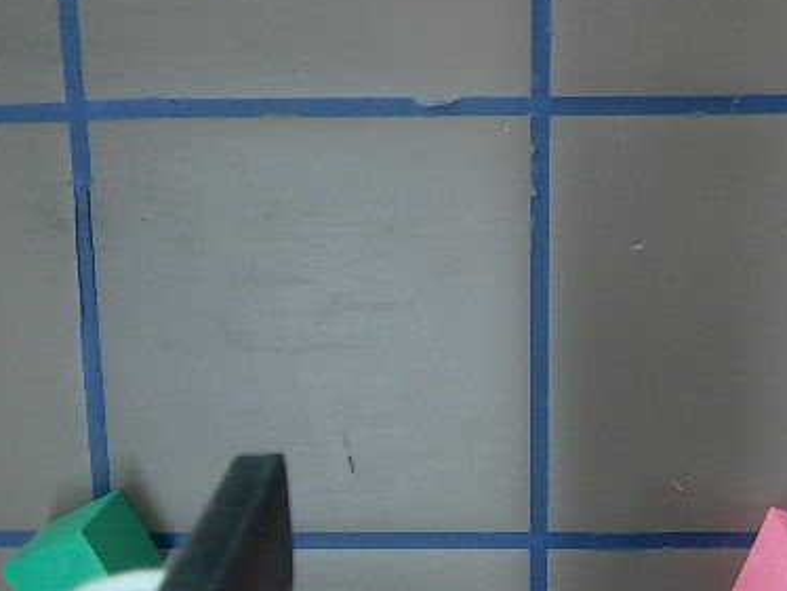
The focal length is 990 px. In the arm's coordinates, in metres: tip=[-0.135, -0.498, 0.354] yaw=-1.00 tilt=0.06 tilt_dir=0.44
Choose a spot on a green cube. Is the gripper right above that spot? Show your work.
Green cube: pixel (99, 541)
Going straight down, the gripper lands at: (545, 205)
Gap right in the image: about -0.226 m
Gap up in the image: about -0.161 m
Image right, in the arm's axes = (cos(yaw), sin(yaw)) = (cos(-1.00), sin(-1.00)) = (0.540, -0.841)
Image up, in the arm's axes = (-sin(yaw), cos(yaw)) = (0.841, 0.540)
Move = gap right * image right + gap up * image up = -0.226 * (0.540, -0.841) + (-0.161) * (0.841, 0.540) = (-0.257, 0.103) m
New position = tip + move = (-0.135, -0.498) + (-0.257, 0.103) = (-0.392, -0.395) m
Distance to move = sqrt((-0.257)^2 + 0.103^2) = 0.277 m
Lined up (within 0.02 m)? 0.277 >= 0.02, so no
